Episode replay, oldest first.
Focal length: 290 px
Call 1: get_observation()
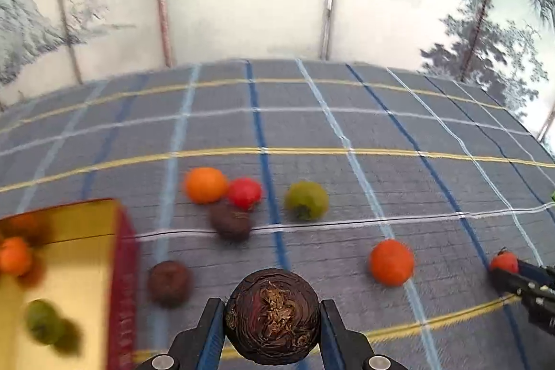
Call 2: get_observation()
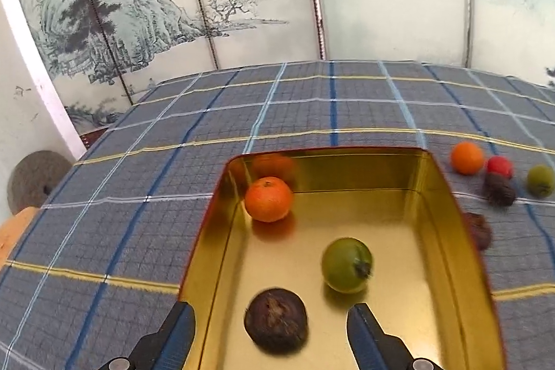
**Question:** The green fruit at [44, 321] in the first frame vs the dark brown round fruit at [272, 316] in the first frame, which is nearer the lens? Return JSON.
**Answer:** {"result": "dark brown round fruit"}

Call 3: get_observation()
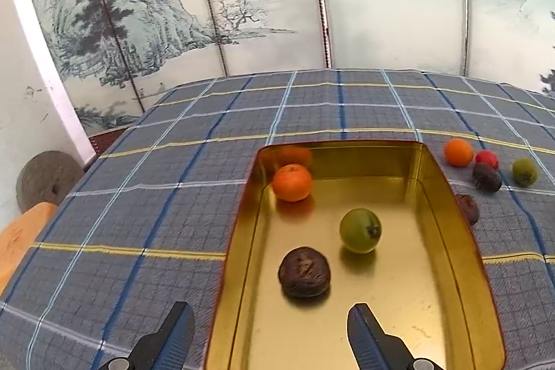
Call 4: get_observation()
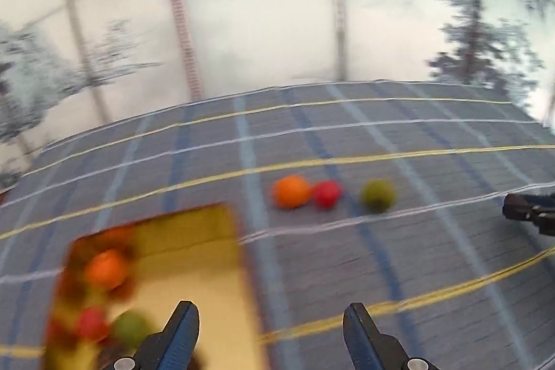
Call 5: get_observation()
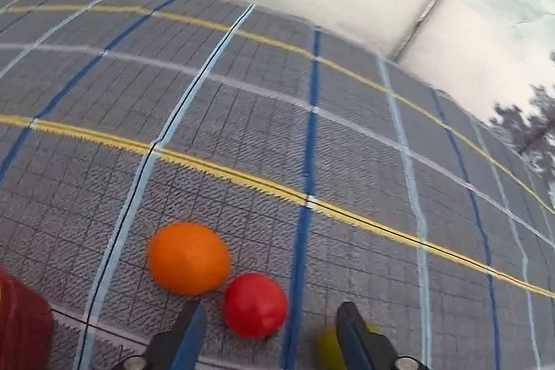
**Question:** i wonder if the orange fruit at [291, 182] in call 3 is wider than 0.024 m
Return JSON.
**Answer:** {"result": true}

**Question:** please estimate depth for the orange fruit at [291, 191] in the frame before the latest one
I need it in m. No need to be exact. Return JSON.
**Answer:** {"result_m": 0.31}

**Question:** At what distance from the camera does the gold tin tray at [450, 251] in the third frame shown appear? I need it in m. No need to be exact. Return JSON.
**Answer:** {"result_m": 0.21}

